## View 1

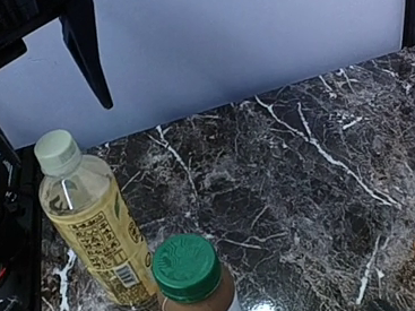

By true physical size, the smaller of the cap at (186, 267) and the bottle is the cap.
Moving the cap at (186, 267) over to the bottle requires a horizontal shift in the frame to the left.
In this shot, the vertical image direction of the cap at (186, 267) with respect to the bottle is down.
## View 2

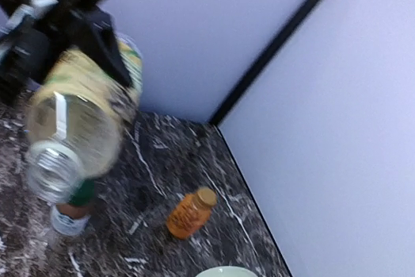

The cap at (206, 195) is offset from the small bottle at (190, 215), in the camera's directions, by 29 mm right, 37 mm up and 1 mm forward.
